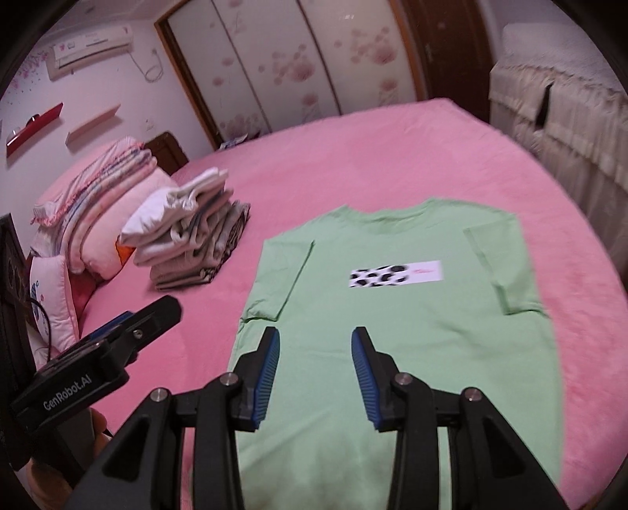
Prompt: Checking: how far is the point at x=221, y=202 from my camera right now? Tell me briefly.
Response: 54.4 centimeters or so.

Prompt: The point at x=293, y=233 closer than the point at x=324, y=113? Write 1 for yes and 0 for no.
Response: 1

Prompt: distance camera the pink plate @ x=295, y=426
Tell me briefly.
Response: I don't see a pink plate.

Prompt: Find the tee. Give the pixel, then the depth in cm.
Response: x=412, y=334, 27.9 centimeters

